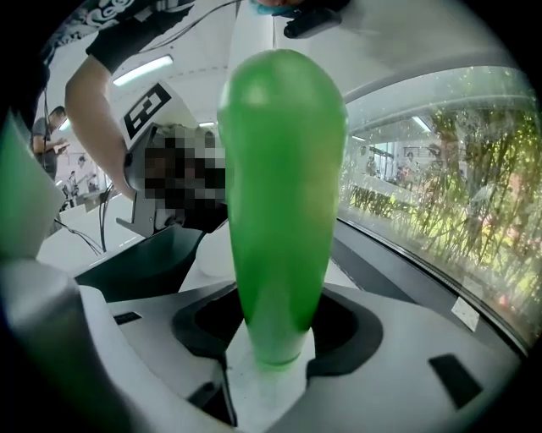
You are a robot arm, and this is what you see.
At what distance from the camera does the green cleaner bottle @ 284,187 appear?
It's 0.047 meters away.
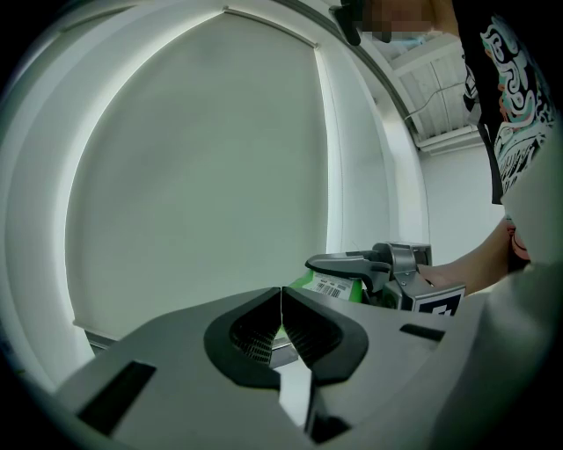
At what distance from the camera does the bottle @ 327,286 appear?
It's 0.150 meters away.
